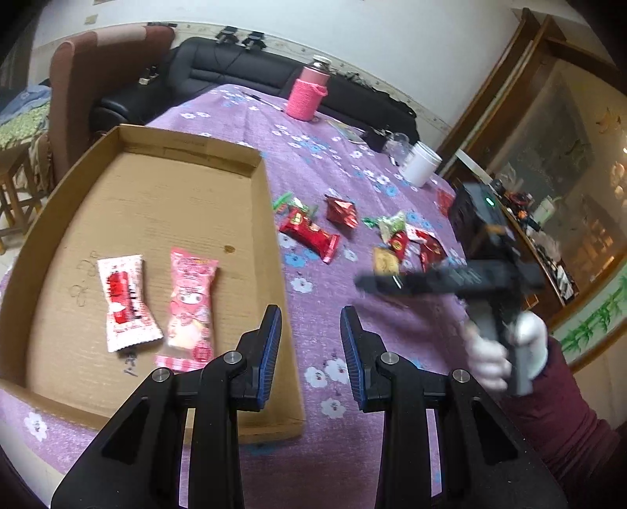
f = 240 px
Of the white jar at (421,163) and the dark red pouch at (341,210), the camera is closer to the dark red pouch.
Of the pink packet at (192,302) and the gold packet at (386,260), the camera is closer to the pink packet.
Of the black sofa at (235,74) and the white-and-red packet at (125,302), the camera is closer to the white-and-red packet.
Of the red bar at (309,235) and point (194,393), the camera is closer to point (194,393).
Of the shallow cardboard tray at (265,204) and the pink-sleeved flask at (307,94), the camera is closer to the shallow cardboard tray.
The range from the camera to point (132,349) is 12 cm.
